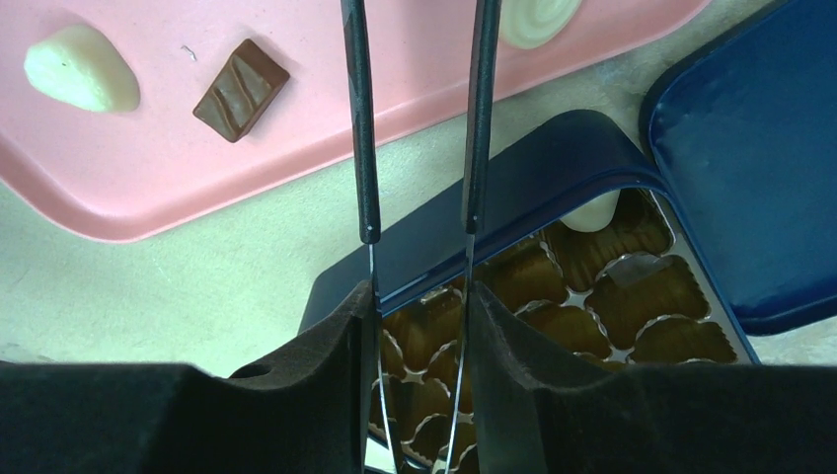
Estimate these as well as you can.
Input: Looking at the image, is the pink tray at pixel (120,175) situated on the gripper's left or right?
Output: Easy: left.
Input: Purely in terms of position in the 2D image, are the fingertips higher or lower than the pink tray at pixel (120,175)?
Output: The fingertips are lower in the 2D image.
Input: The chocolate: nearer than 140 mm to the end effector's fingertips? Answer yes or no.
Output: Yes.
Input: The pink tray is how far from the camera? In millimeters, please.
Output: Roughly 199 mm from the viewpoint.
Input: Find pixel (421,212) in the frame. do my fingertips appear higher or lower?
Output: In the frame, the fingertips appear lower than pixel (421,212).
